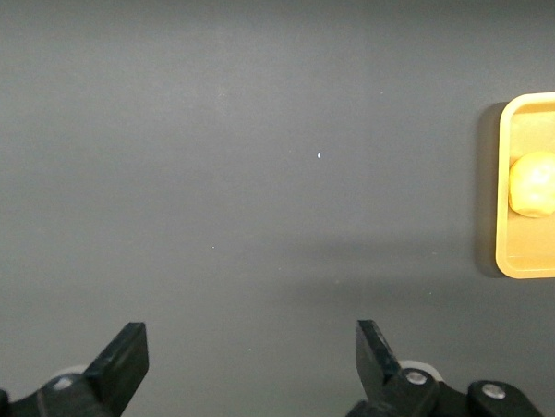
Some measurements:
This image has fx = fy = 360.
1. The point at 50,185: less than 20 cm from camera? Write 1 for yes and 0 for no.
0
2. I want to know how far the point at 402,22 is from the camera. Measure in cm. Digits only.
50.5
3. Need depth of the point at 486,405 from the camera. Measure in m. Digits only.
0.092
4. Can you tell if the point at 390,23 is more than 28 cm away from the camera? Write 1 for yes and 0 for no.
1
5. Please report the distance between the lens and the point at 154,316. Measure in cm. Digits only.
59.0
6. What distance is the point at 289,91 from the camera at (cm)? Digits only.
52.6
